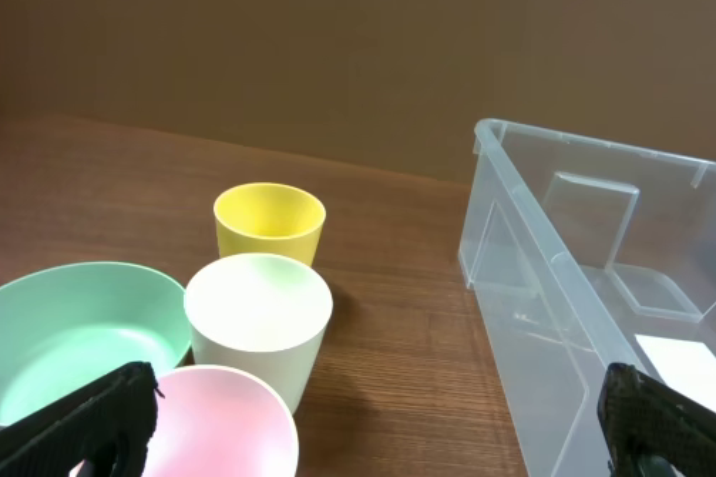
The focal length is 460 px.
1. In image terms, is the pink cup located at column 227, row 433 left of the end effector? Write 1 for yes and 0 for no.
1
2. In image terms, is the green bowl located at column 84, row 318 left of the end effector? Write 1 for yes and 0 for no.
1
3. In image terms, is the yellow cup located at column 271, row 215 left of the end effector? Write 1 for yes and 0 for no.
1
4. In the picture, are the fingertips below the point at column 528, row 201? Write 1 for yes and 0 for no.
1.
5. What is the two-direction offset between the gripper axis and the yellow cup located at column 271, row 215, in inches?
Left: 3.4 in, down: 3.2 in.
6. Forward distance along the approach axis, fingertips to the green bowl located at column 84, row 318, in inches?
About 6.6 in.
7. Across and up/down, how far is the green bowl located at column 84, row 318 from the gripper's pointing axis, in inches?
Left: 7.6 in, down: 4.5 in.
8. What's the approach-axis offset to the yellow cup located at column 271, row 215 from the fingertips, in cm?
About 25.4 cm.
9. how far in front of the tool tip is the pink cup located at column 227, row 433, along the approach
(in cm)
About 7.5 cm.
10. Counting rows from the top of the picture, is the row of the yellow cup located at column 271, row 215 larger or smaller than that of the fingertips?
Smaller.
